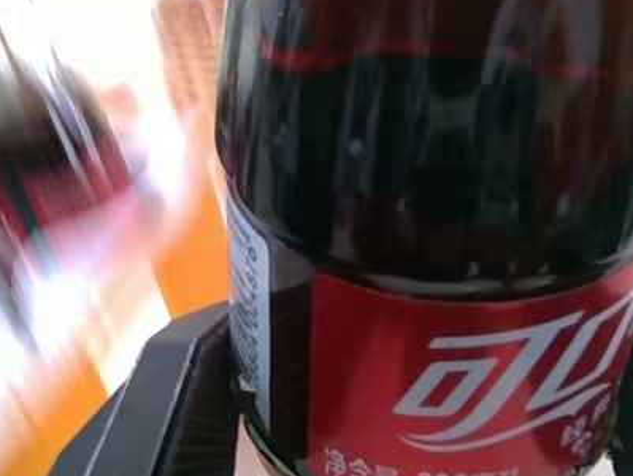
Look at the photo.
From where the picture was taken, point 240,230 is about 65 millimetres away.
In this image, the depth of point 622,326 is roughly 63 millimetres.
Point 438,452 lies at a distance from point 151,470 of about 29 millimetres.
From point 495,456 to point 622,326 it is 19 millimetres.
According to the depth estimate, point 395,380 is 59 millimetres from the camera.
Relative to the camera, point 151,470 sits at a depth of 59 millimetres.
